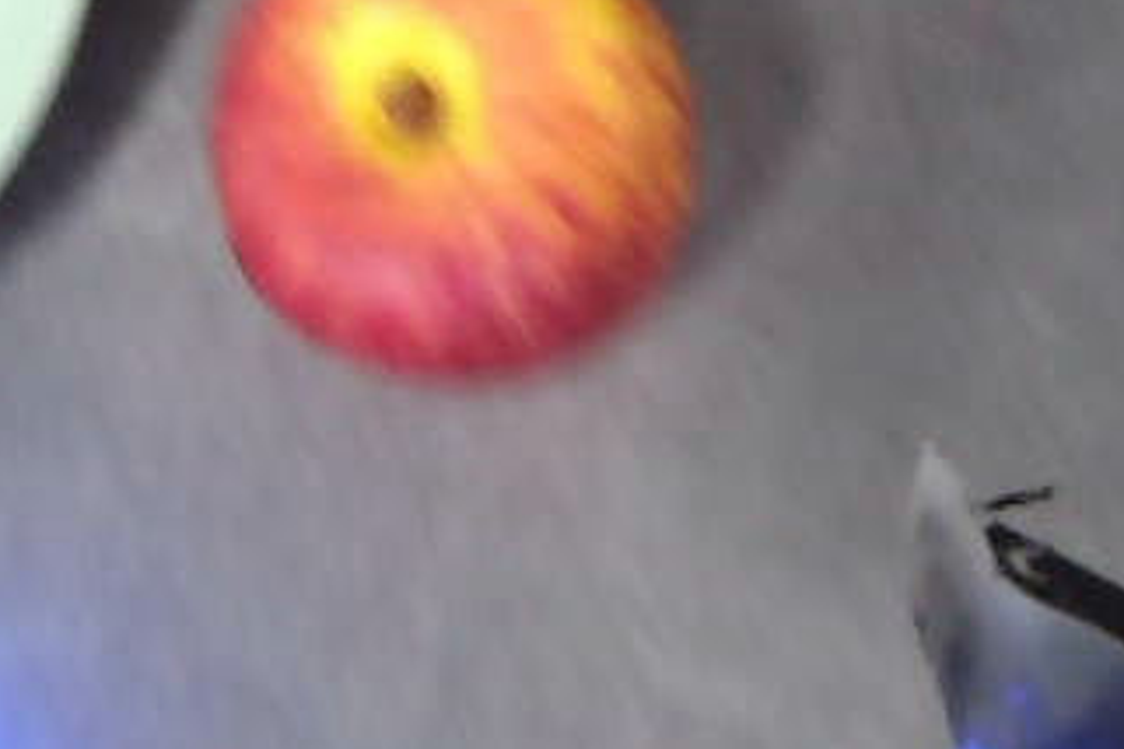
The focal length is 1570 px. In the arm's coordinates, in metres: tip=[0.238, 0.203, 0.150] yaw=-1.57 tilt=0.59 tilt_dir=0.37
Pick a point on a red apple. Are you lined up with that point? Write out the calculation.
Red apple: at (460, 103)
Where the gripper would land: (566, 520)
Error right in the image ≈ -0.007 m
Error up in the image ≈ 0.057 m
Image right, in the arm's axes = (cos(yaw), sin(yaw)) = (cos(-1.57), sin(-1.57)) = (0.001, -1.000)
Image up, in the arm's axes = (-sin(yaw), cos(yaw)) = (1.000, 0.001)
Move = error right * image right + error up * image up = -0.007 * (0.001, -1.000) + 0.057 * (1.000, 0.001) = (0.057, 0.007) m
New position = tip + move = (0.238, 0.203) + (0.057, 0.007) = (0.295, 0.210) m
Length of the move = sqrt(0.057^2 + 0.007^2) = 0.057 m
Lined up (within 0.02 m)? 0.057 >= 0.02, so no
